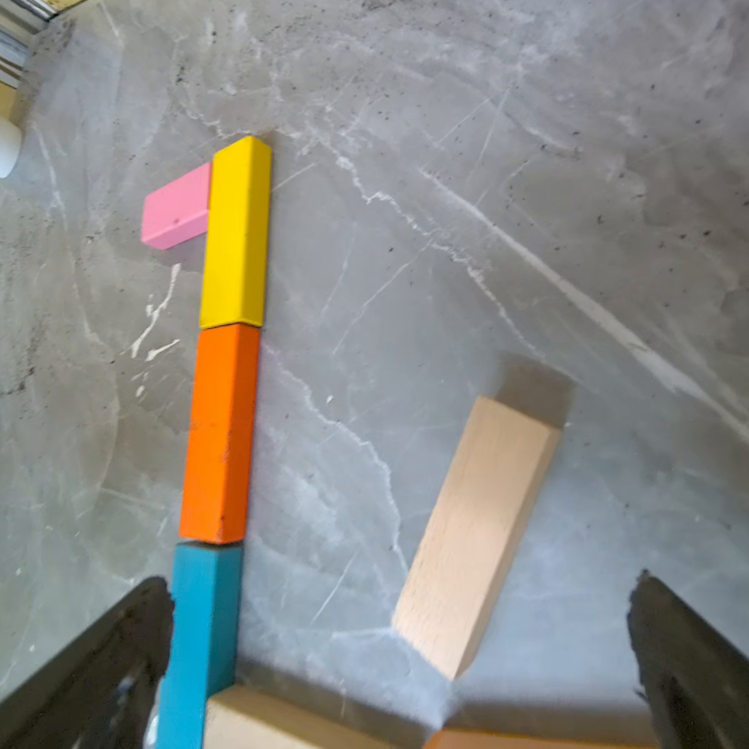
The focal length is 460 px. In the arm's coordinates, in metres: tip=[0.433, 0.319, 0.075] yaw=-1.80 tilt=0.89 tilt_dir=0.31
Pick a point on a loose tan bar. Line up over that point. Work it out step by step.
Loose tan bar: at (475, 540)
Going straight down, the gripper lands at: (485, 565)
Gap right in the picture ≈ -0.002 m
Gap up in the picture ≈ 0.006 m
Picture right, in the arm's axes = (cos(yaw), sin(yaw)) = (cos(-1.80), sin(-1.80)) = (-0.227, -0.974)
Picture up, in the arm's axes = (-sin(yaw), cos(yaw)) = (0.974, -0.227)
Move = gap right × picture right + gap up × picture up = -0.002 × (-0.227, -0.974) + 0.006 × (0.974, -0.227) = (0.006, 0.001) m
Goal = tip + move = (0.433, 0.319) + (0.006, 0.001) = (0.439, 0.320) m
Length of the move = √(0.006² + 0.001²) = 0.006 m
Already lined up (within 0.02 m)? 0.006 < 0.02, so yes
